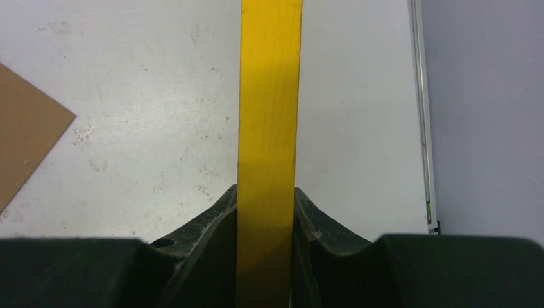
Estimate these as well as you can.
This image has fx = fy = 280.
Question: How much greater is the camera distance to the brown board @ 25,135 than to the spot at pixel 282,88? Give it in cm. Just the number.
Answer: 27.9

Question: Find out if the spot at pixel 262,42 is farther than 4 centimetres from the camera
Answer: yes

Question: From this vantage point, how far off is the spot at pixel 108,97? Give it in cm. Just the number.
Answer: 38.5

Question: What's the depth to the spot at pixel 22,119? Give it in cm. Just the number.
Answer: 36.9

Question: does the spot at pixel 303,262 sit closer to the lens than the spot at pixel 296,183 does
Answer: yes

Question: How far off is the spot at pixel 86,212 from whoever took this picture? Give it in cm. Just the number.
Answer: 40.0

